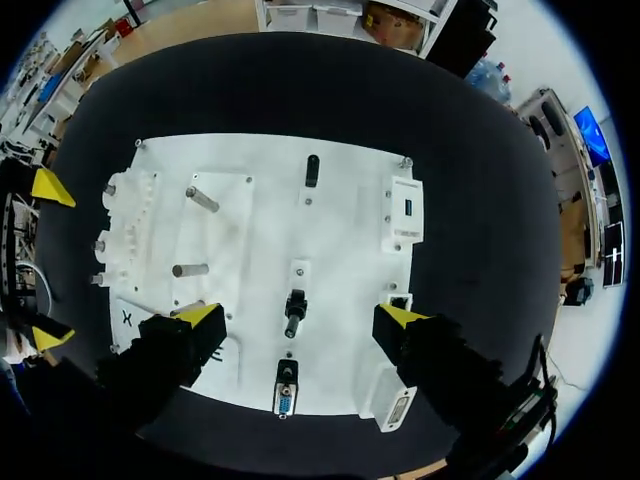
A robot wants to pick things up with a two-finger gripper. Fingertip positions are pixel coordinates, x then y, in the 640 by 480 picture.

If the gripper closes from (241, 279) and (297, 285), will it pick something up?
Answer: No

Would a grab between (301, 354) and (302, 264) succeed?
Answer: Yes

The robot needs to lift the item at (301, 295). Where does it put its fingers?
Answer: [[268, 305], [324, 308]]

